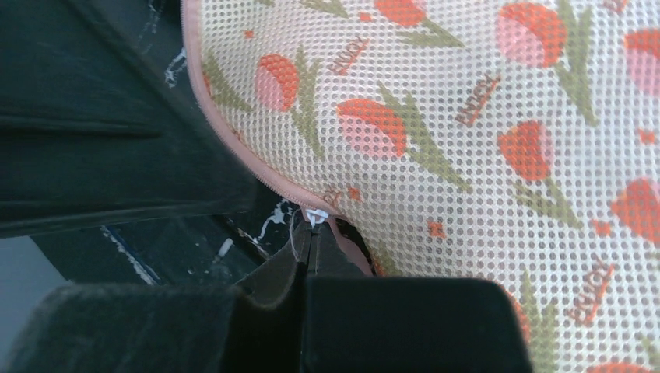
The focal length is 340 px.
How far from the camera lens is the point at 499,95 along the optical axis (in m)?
0.121

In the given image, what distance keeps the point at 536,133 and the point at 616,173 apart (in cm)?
2.7

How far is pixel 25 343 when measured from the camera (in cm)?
3.0

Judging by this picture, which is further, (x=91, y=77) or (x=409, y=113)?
(x=409, y=113)

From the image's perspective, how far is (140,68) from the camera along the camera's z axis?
8.4cm

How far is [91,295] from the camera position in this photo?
3.3cm

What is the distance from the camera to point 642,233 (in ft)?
0.345

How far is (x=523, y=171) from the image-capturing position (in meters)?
0.114

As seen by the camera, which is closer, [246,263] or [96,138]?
[96,138]

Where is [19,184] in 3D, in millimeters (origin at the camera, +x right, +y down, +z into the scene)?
(-70, -1, 75)

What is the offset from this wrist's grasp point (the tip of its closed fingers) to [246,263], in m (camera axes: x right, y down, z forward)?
(-0.047, 0.030, 0.069)

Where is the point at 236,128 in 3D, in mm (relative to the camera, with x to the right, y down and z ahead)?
(-40, -26, 145)

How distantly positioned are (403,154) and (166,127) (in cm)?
7.7

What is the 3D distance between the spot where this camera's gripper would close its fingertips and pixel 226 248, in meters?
0.099

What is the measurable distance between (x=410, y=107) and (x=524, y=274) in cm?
6.9

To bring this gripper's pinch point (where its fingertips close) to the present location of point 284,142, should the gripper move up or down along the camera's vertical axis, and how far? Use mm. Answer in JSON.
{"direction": "up", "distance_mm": 37}

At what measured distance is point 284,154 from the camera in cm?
13.5

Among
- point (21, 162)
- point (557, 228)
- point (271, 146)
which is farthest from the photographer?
point (271, 146)

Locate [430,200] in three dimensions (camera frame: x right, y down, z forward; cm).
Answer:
(3.4, 0.4, 11.5)

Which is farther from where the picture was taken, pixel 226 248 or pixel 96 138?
pixel 226 248

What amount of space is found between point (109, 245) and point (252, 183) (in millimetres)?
213

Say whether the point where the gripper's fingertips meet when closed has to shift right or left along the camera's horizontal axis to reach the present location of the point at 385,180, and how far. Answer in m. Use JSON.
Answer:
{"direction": "right", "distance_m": 0.027}

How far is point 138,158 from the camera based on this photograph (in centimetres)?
8.8

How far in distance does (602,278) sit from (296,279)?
0.096m

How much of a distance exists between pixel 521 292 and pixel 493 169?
41mm

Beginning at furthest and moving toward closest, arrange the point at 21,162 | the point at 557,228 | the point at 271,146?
the point at 271,146
the point at 557,228
the point at 21,162

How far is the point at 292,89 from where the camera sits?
0.453 feet
